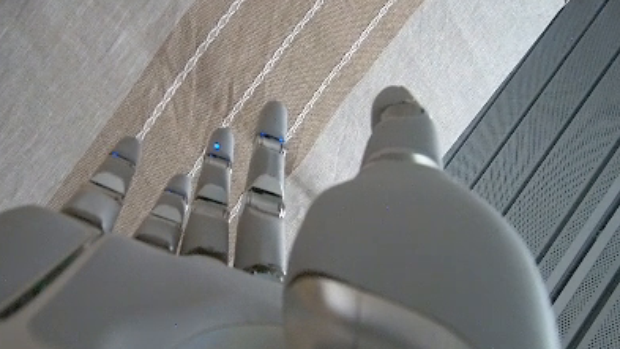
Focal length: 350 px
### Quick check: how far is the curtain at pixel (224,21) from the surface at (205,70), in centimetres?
About 9 centimetres apart.

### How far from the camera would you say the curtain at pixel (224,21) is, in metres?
It's 0.60 metres away.

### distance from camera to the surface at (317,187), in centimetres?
That's 73 centimetres.

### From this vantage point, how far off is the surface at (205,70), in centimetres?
It's about 60 centimetres away.

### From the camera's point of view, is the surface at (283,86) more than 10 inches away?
yes

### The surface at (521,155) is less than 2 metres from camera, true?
yes

